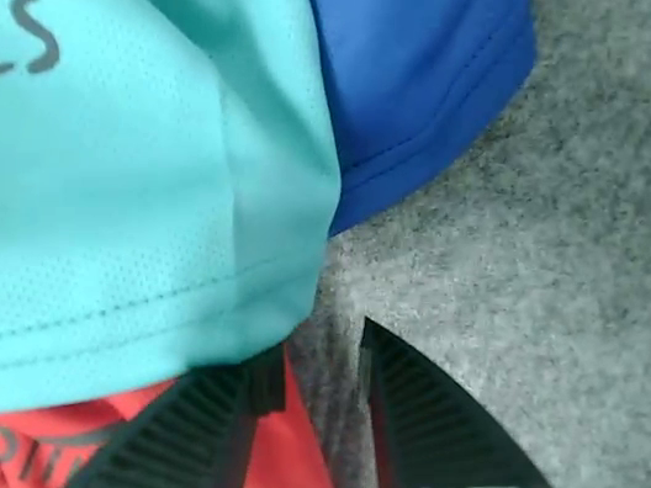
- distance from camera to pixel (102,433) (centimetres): 12
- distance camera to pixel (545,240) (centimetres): 16
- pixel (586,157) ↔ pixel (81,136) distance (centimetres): 13
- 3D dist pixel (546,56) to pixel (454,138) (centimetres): 3
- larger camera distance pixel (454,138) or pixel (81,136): pixel (454,138)
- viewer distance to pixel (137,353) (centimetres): 10
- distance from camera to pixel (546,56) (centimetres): 15
